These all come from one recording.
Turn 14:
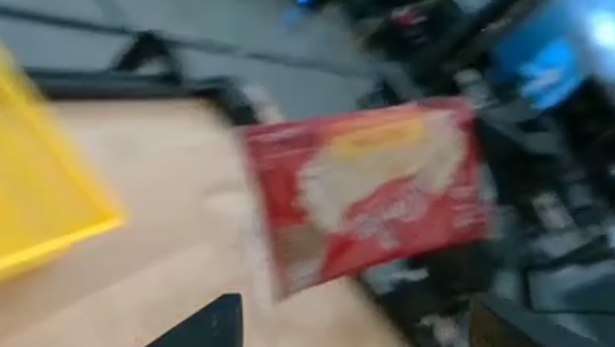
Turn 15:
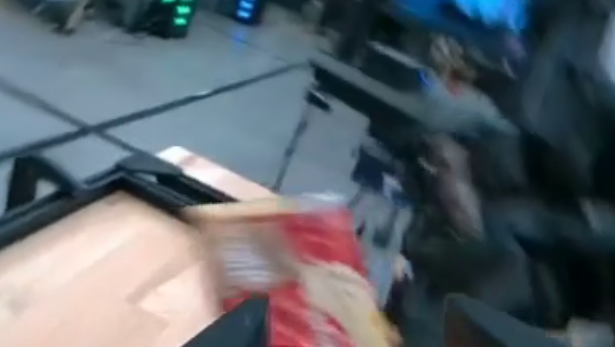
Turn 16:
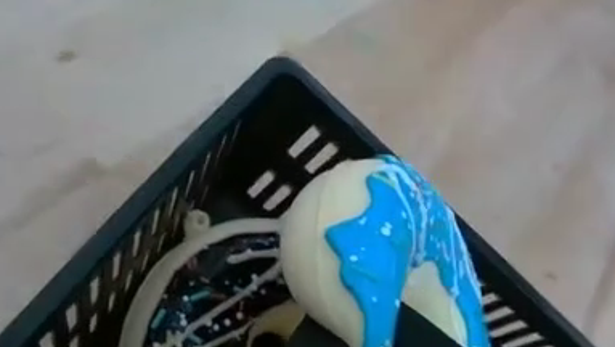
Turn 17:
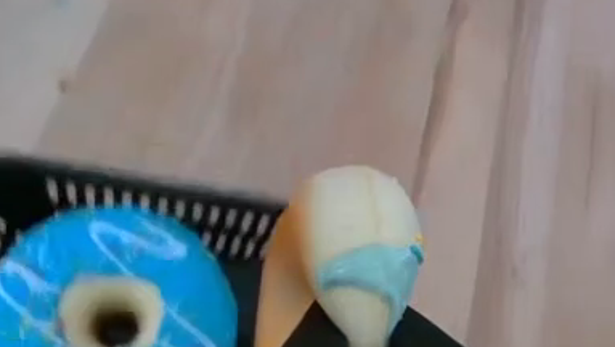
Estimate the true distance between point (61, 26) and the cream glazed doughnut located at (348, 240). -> Approx. 23.7 cm.
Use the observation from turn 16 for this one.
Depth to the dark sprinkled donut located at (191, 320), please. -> Approx. 13.3 cm.
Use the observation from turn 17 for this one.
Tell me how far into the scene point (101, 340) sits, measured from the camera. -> Approx. 17.1 cm.
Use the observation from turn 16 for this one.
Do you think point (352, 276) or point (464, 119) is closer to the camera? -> Point (352, 276).
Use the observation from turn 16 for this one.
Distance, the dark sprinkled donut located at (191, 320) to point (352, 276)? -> Approx. 6.3 cm.
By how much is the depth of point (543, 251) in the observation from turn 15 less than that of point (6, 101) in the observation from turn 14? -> 7.2 cm.
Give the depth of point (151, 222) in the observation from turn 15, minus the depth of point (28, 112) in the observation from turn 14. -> 24.4 cm.
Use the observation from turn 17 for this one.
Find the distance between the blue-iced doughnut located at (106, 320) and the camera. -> Approx. 17.5 cm.
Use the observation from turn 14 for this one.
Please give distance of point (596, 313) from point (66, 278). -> Approx. 180.4 cm.
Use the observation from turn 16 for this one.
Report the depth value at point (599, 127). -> Approx. 34.0 cm.
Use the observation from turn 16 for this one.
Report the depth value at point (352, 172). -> Approx. 10.3 cm.
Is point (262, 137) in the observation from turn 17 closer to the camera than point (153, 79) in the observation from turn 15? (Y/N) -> Y.
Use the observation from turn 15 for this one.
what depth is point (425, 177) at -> Approx. 26.5 cm.
